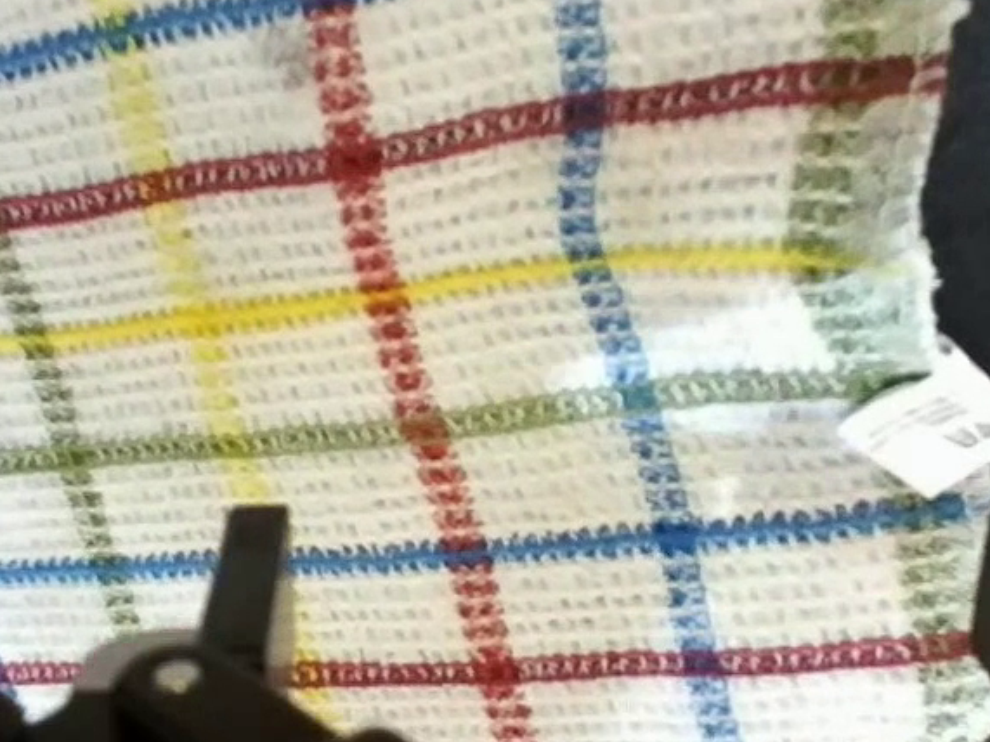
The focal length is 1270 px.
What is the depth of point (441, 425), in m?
0.25
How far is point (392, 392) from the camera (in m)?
0.25
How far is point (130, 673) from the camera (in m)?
0.12
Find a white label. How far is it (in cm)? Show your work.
Position in the image: (933, 422)
Edge pixels: (890, 472), (987, 375)
Apparent span = √((987 − 890)² + (472 − 375)²) = 137 px
Actual span ≈ 2.5 cm
Distance from the camera = focal length × actual span / apparent span = 1270 × 2.5 / 137 = 23.2 cm
